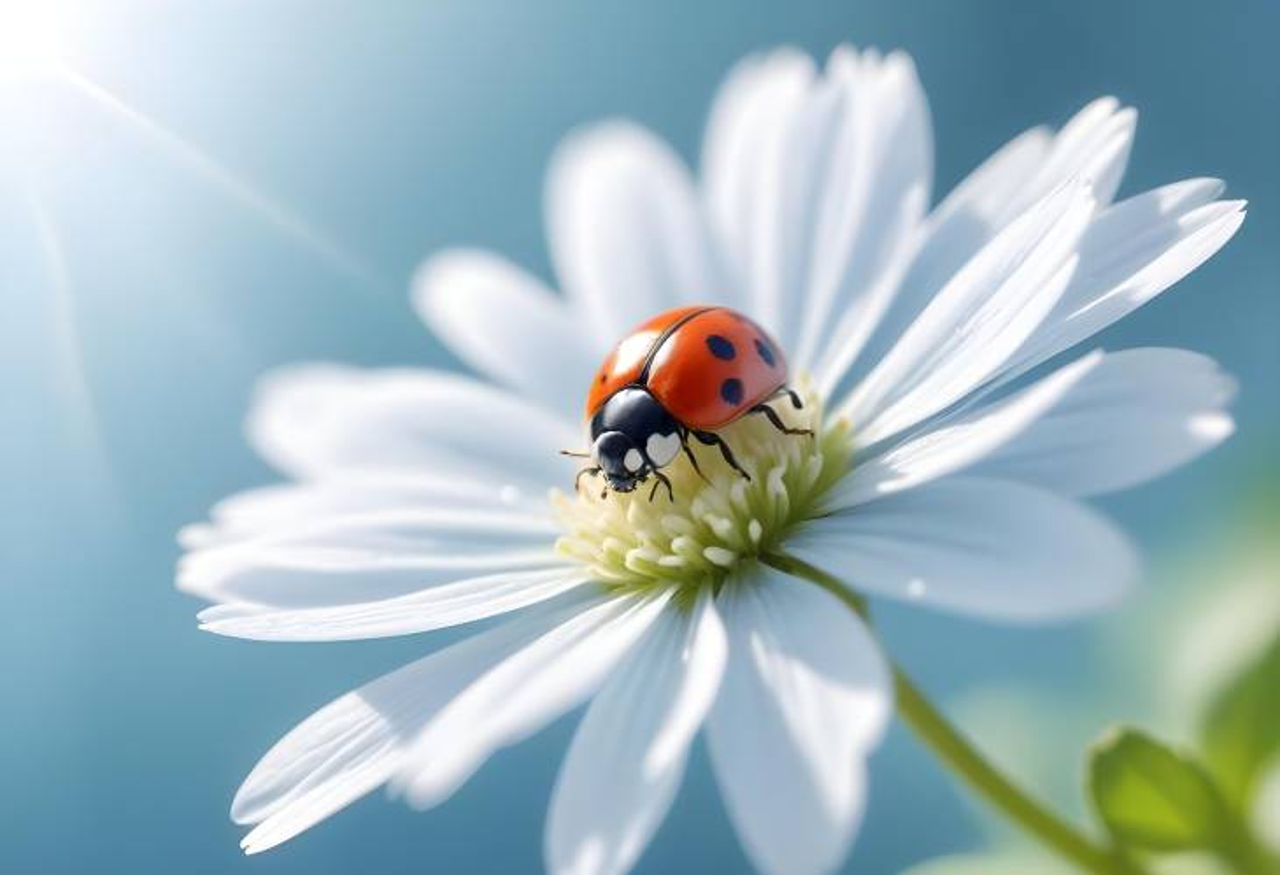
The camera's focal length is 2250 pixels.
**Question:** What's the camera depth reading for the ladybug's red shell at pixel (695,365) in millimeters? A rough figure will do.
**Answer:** 61 millimetres

